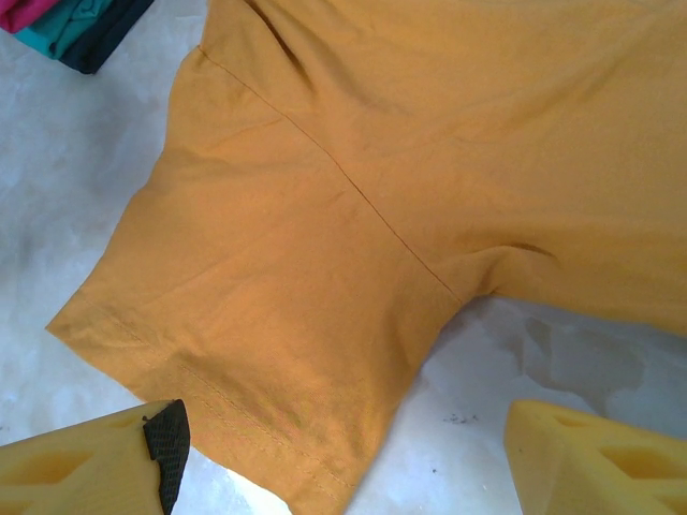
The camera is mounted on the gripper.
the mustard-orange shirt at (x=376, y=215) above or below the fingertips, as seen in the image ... Above.
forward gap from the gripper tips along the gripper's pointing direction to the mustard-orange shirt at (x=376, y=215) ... 110 millimetres.
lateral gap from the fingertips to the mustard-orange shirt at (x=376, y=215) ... Right: 14 millimetres.
